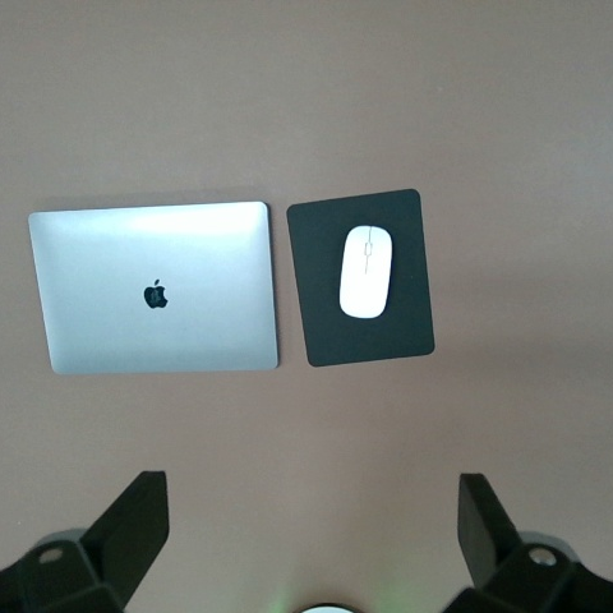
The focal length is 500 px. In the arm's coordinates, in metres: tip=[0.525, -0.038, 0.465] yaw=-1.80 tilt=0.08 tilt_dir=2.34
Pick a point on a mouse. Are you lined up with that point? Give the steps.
Mouse: at (365, 271)
Going straight down, the gripper lands at: (350, 306)
Gap right in the image ≈ 0.020 m
Gap up in the image ≈ 0.044 m
Image right, in the arm's axes = (cos(yaw), sin(yaw)) = (cos(-1.80), sin(-1.80)) = (-0.227, -0.974)
Image up, in the arm's axes = (-sin(yaw), cos(yaw)) = (0.974, -0.227)
Move = gap right × image right + gap up × image up = 0.020 × (-0.227, -0.974) + 0.044 × (0.974, -0.227) = (0.038, -0.029) m
Target = tip + move = (0.525, -0.038) + (0.038, -0.029) = (0.563, -0.067) m
Distance to move = √(0.038² + (-0.029)²) = 0.048 m
Lined up (within 0.02 m)? 0.048 ≥ 0.02, so no
